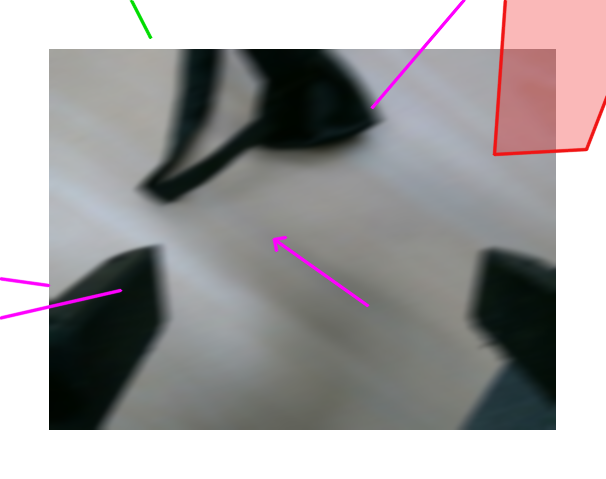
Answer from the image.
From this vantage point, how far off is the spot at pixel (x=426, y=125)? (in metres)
0.144
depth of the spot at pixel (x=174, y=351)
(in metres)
0.144
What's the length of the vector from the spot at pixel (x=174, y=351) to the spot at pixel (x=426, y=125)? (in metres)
0.142
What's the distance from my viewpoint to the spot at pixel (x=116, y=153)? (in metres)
0.142
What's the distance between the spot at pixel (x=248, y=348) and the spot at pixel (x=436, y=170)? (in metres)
0.108
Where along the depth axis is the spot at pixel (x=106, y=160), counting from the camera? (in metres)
0.142
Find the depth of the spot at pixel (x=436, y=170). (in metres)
0.145
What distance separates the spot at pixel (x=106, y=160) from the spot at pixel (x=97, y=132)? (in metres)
0.013
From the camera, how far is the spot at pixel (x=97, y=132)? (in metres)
0.142
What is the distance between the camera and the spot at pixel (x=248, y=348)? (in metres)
0.145
